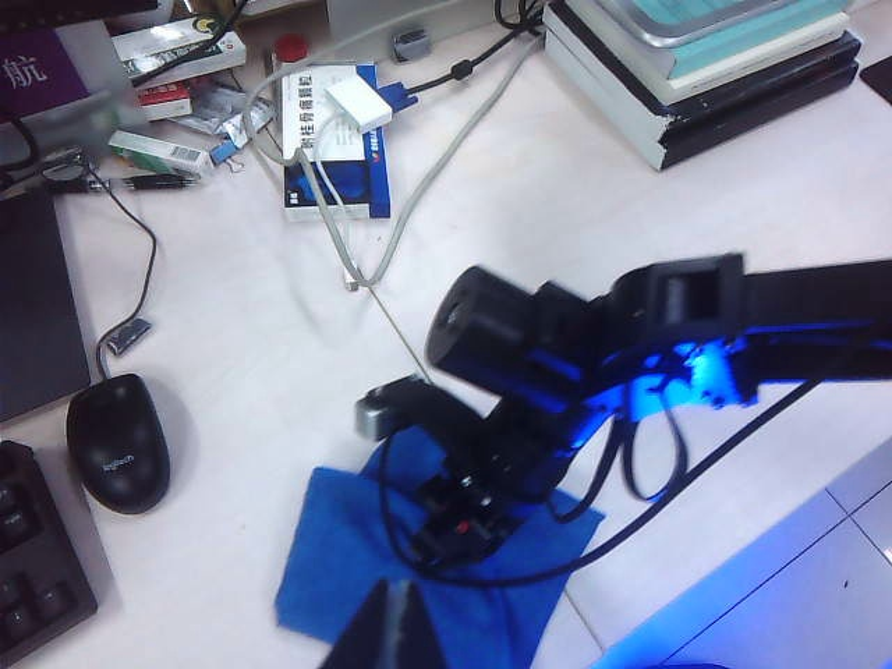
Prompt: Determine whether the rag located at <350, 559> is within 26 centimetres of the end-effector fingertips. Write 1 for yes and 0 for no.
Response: 0

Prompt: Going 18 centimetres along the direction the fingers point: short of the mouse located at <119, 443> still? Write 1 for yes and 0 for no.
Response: 1

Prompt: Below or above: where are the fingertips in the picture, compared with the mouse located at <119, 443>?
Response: Below.

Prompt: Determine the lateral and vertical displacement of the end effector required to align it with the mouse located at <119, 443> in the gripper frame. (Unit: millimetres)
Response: 237 millimetres to the left, 209 millimetres down.

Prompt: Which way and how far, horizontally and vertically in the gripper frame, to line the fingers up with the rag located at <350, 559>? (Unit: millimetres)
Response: 67 millimetres to the left, 268 millimetres down.

